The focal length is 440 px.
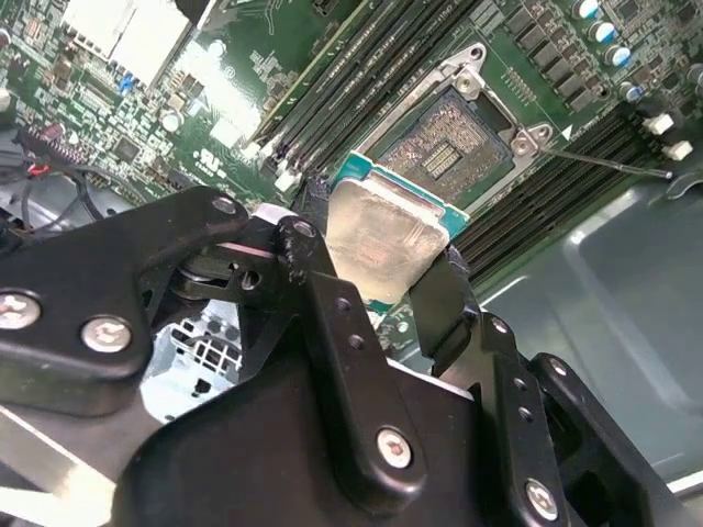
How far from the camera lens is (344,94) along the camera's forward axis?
0.22 metres

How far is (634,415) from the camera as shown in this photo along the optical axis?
0.577 feet

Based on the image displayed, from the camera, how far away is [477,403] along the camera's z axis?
0.303 feet

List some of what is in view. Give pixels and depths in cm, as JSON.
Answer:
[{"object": "cpu", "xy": [385, 225], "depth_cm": 14.2}]

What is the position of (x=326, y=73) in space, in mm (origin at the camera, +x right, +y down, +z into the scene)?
(-11, -91, 210)

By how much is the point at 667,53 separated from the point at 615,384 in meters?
0.16

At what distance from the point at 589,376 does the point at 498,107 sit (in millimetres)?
137

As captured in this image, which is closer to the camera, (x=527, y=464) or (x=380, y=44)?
(x=527, y=464)

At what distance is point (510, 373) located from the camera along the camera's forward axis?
0.314 feet

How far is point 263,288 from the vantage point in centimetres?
10.7

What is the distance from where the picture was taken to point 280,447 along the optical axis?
0.06 m

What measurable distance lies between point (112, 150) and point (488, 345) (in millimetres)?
227

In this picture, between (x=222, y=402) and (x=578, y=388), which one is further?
(x=578, y=388)

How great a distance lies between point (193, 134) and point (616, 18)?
213mm

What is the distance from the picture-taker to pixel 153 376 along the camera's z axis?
0.22 meters

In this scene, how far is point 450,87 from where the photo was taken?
21.4cm

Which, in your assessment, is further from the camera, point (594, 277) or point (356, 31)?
point (594, 277)

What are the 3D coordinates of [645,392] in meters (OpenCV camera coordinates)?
(0.122, 0.054, 0.178)
